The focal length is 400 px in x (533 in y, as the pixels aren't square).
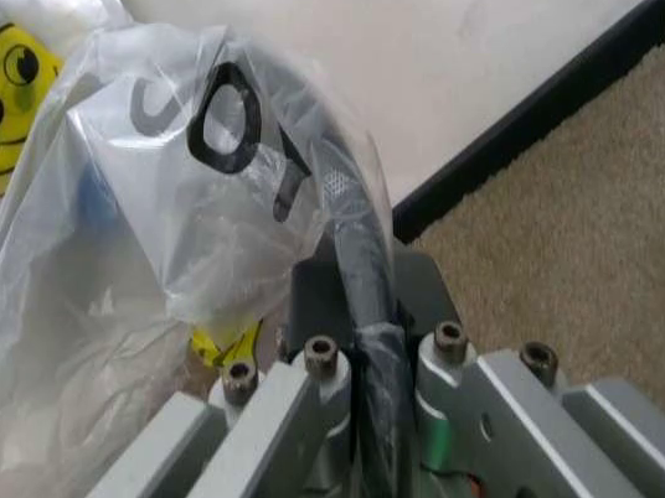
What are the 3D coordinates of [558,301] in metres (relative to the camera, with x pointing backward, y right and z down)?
(-0.402, 0.219, 0.038)

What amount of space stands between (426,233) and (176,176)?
405 mm

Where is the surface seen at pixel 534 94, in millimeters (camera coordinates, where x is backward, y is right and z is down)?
(-450, 219, -127)

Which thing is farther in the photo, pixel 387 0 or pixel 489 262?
pixel 489 262

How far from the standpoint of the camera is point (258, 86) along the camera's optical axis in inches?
4.88

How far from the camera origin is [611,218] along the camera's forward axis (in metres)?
0.408

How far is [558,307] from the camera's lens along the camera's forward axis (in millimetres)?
400

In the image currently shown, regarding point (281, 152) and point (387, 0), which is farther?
point (387, 0)

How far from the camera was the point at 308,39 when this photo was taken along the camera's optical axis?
35.1 centimetres

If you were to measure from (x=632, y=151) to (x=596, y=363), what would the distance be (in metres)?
0.175

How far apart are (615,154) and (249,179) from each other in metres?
0.439

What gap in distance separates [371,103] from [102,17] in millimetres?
255

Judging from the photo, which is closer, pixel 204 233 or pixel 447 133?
pixel 204 233

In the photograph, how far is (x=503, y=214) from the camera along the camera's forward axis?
1.528 feet

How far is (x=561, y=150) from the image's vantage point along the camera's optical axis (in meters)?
0.460

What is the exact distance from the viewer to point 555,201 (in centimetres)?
44.1

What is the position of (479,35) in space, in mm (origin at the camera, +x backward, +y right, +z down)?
(-397, 142, -156)

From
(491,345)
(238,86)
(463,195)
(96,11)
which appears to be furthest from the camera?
(463,195)

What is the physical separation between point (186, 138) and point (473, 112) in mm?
381

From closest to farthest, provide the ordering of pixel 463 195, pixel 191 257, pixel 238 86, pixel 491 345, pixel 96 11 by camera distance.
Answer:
1. pixel 238 86
2. pixel 191 257
3. pixel 96 11
4. pixel 491 345
5. pixel 463 195

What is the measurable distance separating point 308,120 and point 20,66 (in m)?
0.283

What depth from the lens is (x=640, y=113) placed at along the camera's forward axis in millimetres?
434

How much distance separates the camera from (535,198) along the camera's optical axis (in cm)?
45.4
